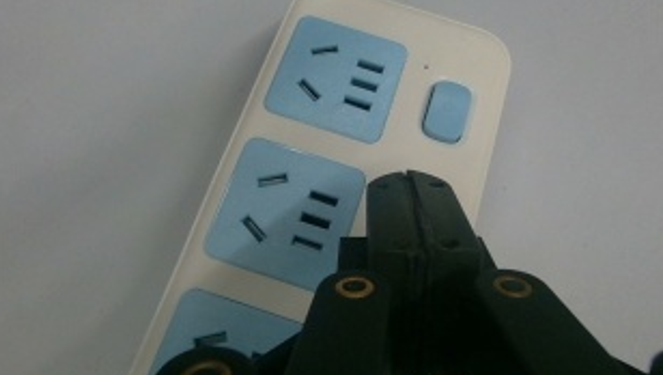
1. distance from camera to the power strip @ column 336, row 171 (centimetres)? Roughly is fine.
13
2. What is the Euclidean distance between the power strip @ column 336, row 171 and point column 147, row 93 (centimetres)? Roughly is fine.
8
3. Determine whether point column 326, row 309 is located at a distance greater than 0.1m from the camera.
No.
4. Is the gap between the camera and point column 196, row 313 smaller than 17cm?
Yes.
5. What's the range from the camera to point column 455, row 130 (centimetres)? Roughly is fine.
13
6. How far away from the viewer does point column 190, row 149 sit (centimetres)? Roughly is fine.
16
